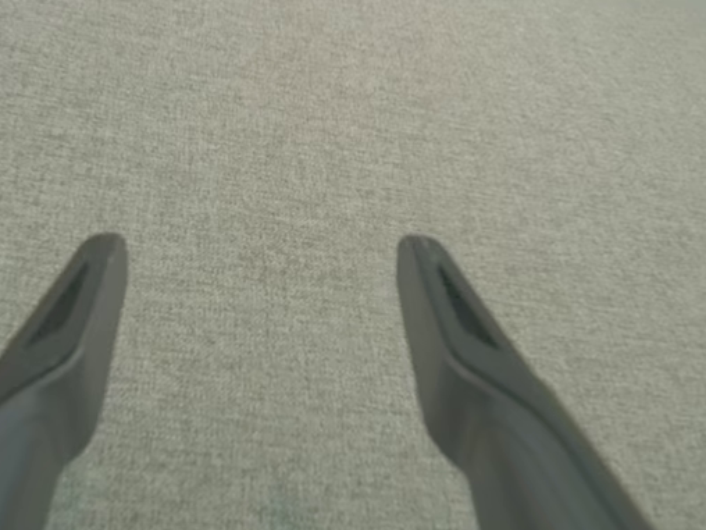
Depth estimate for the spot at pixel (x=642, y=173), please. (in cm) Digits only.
26.6

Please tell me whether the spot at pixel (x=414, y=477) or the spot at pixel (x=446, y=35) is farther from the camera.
spot at pixel (x=446, y=35)

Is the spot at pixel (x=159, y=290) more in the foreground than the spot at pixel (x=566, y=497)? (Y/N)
N

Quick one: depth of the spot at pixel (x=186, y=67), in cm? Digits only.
21.7

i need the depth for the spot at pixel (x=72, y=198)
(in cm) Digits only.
17.0

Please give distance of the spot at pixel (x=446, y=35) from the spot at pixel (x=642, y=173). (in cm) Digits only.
9.4

